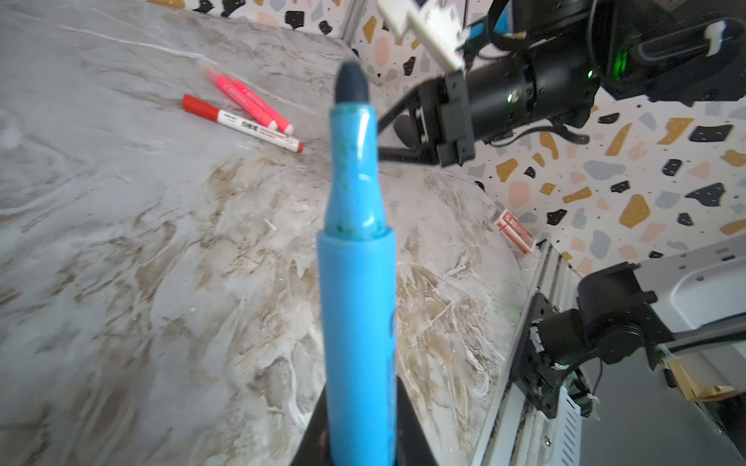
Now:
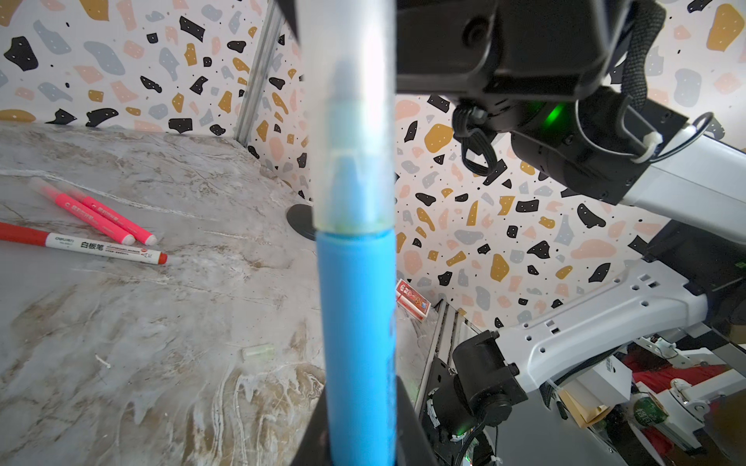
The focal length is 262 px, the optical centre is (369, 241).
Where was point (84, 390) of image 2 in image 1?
[262, 242]
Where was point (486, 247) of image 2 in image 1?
[624, 185]
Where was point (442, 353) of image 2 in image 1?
[544, 290]
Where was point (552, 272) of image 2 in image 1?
[716, 225]
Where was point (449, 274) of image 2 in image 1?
[562, 212]
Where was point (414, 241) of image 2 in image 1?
[527, 170]
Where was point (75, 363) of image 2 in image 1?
[253, 220]
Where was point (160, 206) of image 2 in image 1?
[290, 100]
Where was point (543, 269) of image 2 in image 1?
[703, 219]
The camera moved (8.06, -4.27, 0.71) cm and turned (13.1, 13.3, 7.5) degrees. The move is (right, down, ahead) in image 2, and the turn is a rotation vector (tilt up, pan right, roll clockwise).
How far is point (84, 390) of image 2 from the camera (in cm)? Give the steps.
Match in image 1: (262, 242)
Lens distortion: small, but non-square pixels can throw off triangulation
Depth ≈ 22.8 cm
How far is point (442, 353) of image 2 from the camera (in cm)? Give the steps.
Match in image 1: (544, 290)
Lens distortion: small, but non-square pixels can throw off triangulation
Depth ≈ 53.4 cm
